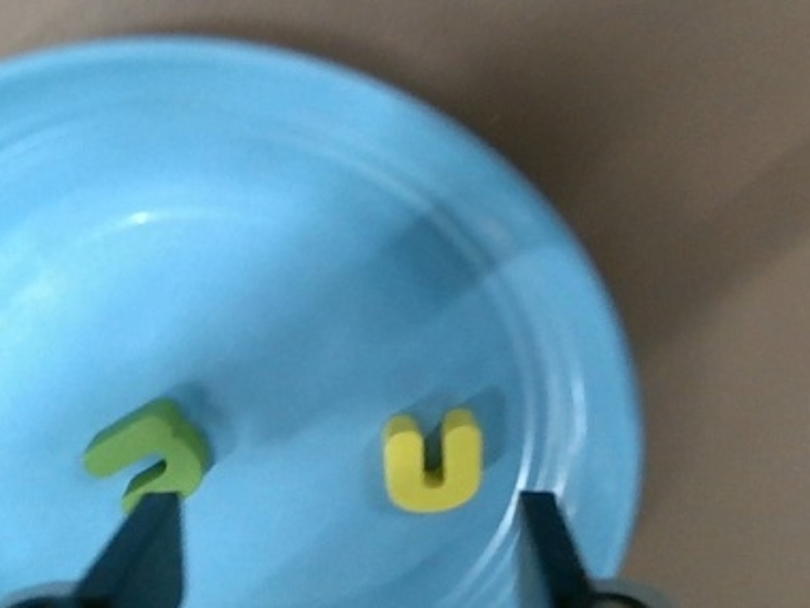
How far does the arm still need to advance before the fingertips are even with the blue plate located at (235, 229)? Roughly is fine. 0.02m along the approach axis.
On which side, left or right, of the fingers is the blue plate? Left!
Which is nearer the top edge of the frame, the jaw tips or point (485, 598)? The jaw tips are nearer the top of the frame than point (485, 598).
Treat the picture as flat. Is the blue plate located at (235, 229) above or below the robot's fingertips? In the picture, the blue plate located at (235, 229) is above the robot's fingertips.
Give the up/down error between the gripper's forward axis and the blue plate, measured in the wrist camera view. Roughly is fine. Should be 0.06m up.
